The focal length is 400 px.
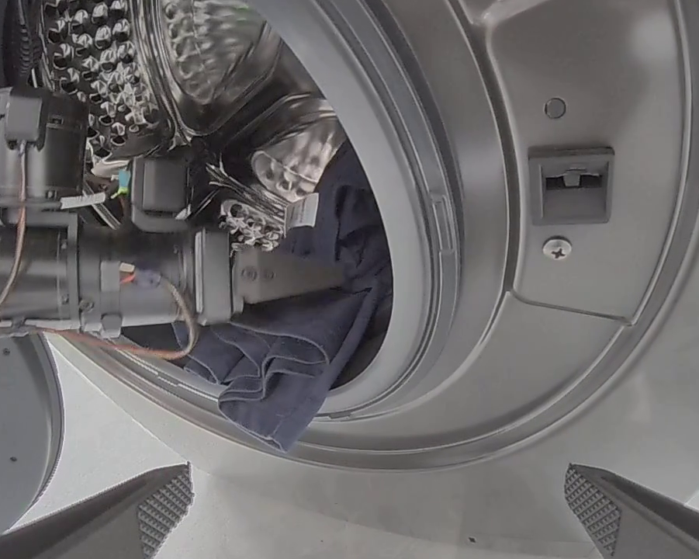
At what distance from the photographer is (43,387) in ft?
1.017

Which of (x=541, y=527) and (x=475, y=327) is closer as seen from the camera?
(x=475, y=327)

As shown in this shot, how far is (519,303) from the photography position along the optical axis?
130mm

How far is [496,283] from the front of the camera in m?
0.127

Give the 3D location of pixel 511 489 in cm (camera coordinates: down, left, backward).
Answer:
(13.9, -10.5, -23.5)

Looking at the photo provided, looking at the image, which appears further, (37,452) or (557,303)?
(37,452)

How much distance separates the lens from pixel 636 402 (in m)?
0.135

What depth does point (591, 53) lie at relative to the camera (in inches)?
2.77

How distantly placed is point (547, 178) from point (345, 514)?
1.597ft

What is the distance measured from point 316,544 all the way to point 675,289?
0.525 m

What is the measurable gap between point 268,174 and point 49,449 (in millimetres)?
402

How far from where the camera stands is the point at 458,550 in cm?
41.2

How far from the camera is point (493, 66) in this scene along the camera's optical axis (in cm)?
8.3

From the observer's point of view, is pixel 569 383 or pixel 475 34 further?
pixel 569 383

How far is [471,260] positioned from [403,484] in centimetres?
23.6

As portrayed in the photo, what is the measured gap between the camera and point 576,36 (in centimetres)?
6.9

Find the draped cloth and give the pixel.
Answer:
[290, 386]

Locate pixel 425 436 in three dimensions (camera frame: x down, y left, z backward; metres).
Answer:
(0.093, -0.044, -0.227)
